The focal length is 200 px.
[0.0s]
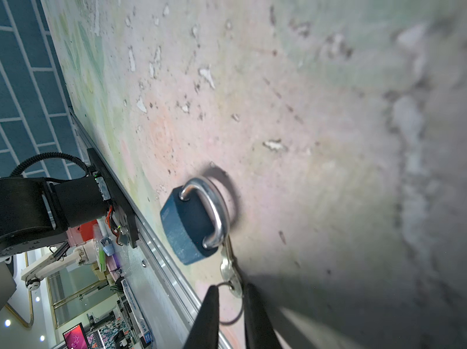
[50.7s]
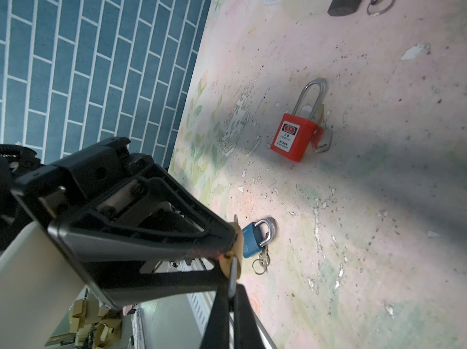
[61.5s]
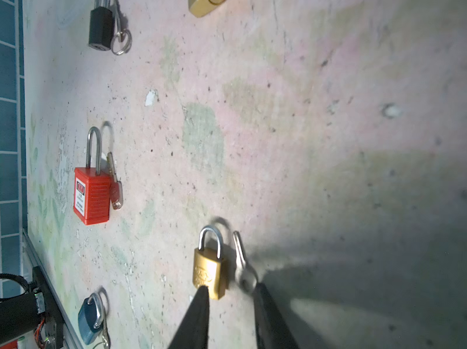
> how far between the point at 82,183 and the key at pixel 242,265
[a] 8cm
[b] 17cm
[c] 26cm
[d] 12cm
b
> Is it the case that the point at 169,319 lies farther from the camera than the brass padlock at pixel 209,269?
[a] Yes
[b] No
a
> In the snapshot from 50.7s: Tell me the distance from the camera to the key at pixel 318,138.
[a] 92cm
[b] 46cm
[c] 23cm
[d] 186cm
c
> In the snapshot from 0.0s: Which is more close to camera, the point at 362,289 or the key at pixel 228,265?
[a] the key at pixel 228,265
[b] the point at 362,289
b
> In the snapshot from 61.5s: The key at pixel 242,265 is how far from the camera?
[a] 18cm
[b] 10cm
b
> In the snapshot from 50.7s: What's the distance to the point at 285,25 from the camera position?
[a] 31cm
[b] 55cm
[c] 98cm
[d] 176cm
a
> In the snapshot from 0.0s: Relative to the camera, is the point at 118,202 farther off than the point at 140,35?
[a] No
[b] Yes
b
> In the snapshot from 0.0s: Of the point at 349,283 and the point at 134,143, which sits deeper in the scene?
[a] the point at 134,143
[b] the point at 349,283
a
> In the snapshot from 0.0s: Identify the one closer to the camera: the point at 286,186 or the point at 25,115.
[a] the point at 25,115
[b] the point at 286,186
b
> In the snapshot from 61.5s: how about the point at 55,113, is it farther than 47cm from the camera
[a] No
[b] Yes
a
